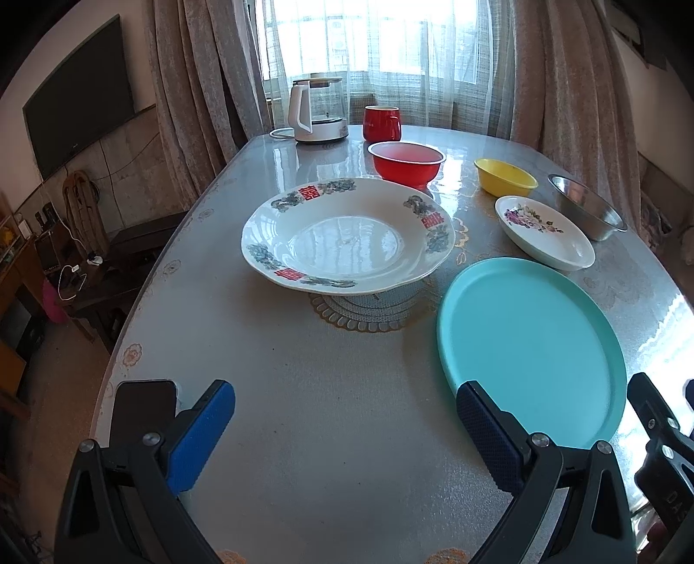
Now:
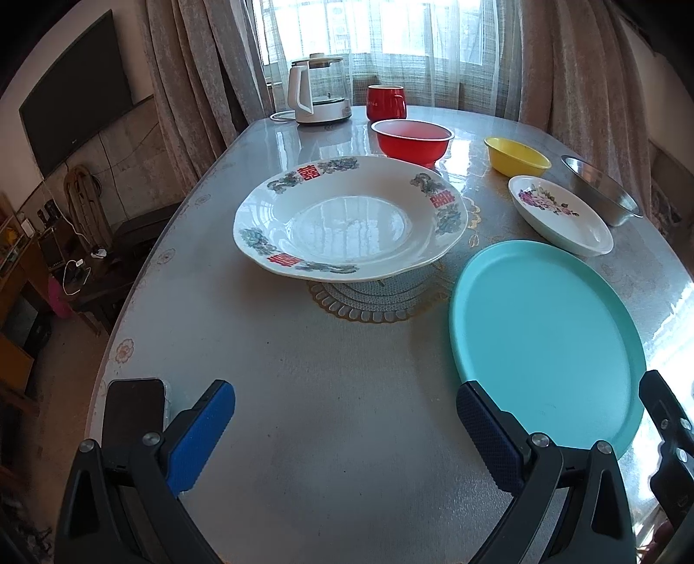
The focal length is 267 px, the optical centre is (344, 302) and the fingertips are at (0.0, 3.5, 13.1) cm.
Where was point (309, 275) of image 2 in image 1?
[312, 288]
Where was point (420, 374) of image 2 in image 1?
[411, 378]
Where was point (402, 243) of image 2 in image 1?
[395, 261]
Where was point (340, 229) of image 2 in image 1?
[338, 247]
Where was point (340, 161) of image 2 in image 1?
[338, 183]
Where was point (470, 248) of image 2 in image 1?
[457, 265]
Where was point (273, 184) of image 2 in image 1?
[276, 203]
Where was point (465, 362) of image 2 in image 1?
[452, 367]
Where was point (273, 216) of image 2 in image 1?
[275, 233]
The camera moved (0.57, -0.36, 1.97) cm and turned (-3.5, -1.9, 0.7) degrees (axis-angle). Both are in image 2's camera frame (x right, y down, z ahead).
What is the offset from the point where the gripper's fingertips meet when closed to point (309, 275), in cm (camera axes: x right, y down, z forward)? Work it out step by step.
Match in image 1: (312, 288)
Lens distortion: small
With the camera's turn undone = (312, 288) rotated by (3.5, 1.9, -0.7) degrees = (321, 272)
Shift in x = 321 - 309 = 12 px
Pixels from centre = 321 - 344 = -23 px
Depth = (focal length * move right - pixels from centre * move ahead) / shift = (267 * 0.57 - (-23) * 1.97) / 12 = (152.19 - (-45.31)) / 12 = 197.5 / 12 = 16.5 cm
Right of the camera = (x - centre x) * depth / focal length = (309 - 344) * 16.5 / 267 = -2.2 cm
Down from the camera = (y - centre y) * depth / focal length = (275 - 302) * 16.5 / 267 = -1.7 cm
From the fingertips = (right, down, depth) - fingertips = (-2.2, -1.7, 16.5) - (0.0, 3.5, 13.1) = (-2.2, -5.2, 3.4) cm
Between the fingers? no
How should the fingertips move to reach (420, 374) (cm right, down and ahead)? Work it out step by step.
Match in image 1: (411, 378)
Lens distortion: too large to triangulate
Depth by eye ~ 15.3 cm
Right of the camera ~ 4.6 cm
Down from the camera ~ 4.3 cm
From the fingertips = (right, down, depth) - fingertips = (4.6, 4.3, 15.3) - (0.0, 3.5, 13.1) = (4.6, 0.8, 2.2) cm
Between the fingers? no
